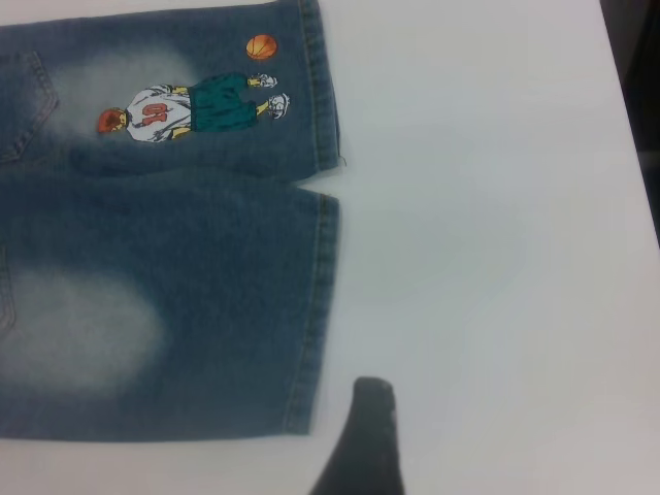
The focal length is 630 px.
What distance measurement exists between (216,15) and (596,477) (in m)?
0.50

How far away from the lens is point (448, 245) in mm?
480

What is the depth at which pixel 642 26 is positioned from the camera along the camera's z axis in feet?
2.26

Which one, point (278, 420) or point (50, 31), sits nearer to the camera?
point (278, 420)

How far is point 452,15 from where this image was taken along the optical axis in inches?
22.43

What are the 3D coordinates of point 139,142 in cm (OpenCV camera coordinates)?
(-16.2, -9.6, 55.1)

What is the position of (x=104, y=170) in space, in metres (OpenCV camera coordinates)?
(-0.189, -0.071, 0.544)

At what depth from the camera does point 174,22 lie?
60.2cm

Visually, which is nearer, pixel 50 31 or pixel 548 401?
pixel 548 401

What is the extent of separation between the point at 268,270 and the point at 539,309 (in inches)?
7.95

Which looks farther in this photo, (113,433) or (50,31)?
(50,31)

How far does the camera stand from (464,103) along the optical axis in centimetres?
53.0

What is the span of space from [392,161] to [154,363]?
24.6 cm

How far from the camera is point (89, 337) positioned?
480 mm

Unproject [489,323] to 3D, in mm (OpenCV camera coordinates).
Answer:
(118, 51, 452)

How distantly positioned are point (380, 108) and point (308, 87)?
0.221ft

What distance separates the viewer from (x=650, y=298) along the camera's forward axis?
1.465 ft

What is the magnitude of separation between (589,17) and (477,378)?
337 millimetres

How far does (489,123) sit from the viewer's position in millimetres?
520

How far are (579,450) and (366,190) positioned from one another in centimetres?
24.2

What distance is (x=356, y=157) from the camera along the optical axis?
522 millimetres
